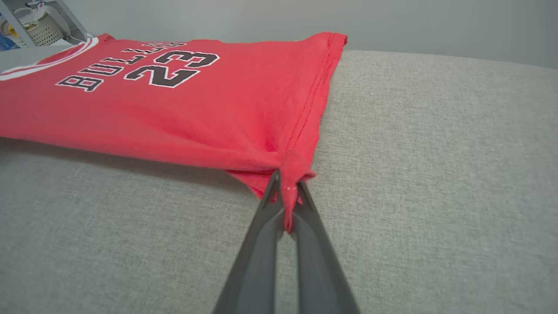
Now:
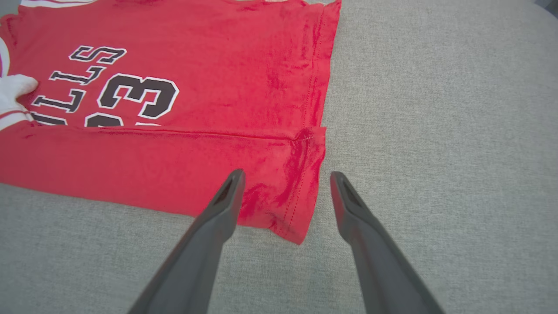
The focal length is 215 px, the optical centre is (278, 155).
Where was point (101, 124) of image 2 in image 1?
moved
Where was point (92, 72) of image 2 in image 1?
moved
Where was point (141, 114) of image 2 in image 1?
moved
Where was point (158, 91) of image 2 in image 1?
moved
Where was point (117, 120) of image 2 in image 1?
moved
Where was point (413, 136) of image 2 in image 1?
[483, 293]
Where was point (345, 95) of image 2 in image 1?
[376, 214]
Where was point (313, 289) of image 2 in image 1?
out of view
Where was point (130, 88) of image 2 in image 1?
moved
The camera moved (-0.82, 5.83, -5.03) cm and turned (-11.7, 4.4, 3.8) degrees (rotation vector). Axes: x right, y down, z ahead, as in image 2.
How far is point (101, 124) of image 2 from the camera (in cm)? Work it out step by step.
In image 1: it moved, so can't triangulate
Depth by eye ~ 18.9 cm
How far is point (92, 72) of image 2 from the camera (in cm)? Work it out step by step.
In image 1: it moved, so can't triangulate
Depth by eye ~ 21.1 cm
